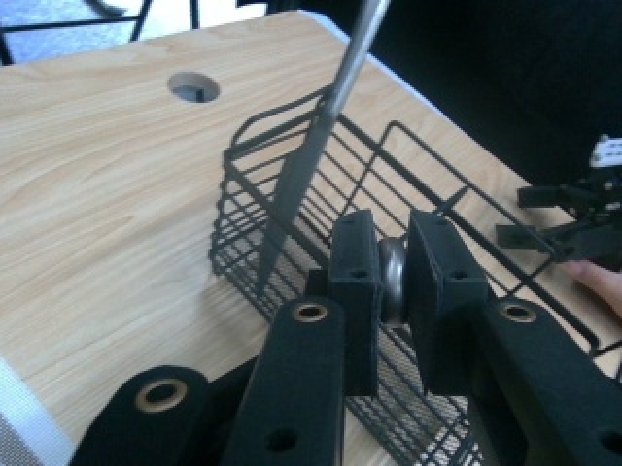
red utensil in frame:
false
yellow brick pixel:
no yellow brick in view
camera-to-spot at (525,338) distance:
61 mm
